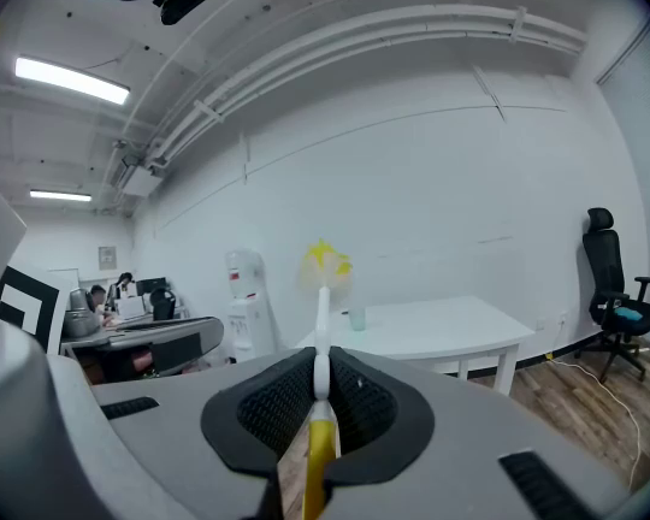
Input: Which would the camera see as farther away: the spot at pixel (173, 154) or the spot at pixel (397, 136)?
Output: The spot at pixel (173, 154)
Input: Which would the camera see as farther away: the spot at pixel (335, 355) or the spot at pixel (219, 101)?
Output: The spot at pixel (219, 101)
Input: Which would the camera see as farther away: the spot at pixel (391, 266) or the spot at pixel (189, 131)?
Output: The spot at pixel (189, 131)
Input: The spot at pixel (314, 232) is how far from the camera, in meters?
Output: 1.51 m
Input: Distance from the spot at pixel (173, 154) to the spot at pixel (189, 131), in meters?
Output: 0.46 m
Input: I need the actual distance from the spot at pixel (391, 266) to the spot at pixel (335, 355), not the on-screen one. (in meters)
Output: 1.29 m
